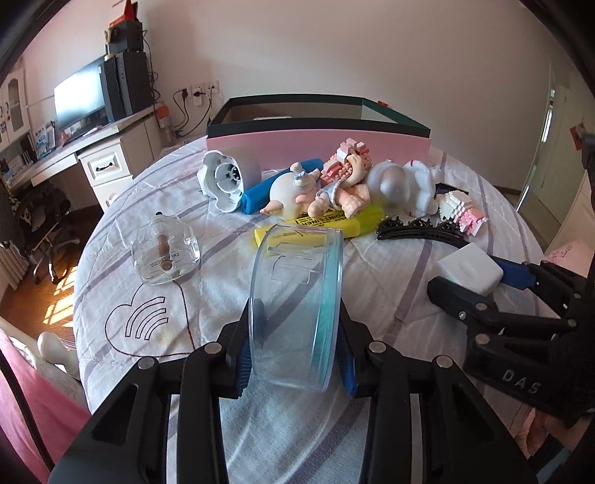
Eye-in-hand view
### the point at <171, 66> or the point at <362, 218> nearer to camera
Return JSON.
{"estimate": "point at <362, 218>"}

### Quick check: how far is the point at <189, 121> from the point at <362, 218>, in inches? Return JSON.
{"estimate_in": 54.2}

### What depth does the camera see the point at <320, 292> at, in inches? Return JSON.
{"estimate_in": 3.1}

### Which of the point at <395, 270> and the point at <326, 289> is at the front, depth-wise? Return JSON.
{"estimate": "point at <326, 289>"}

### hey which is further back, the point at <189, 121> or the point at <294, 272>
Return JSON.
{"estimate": "point at <189, 121>"}

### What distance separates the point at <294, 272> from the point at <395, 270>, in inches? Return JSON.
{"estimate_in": 3.4}

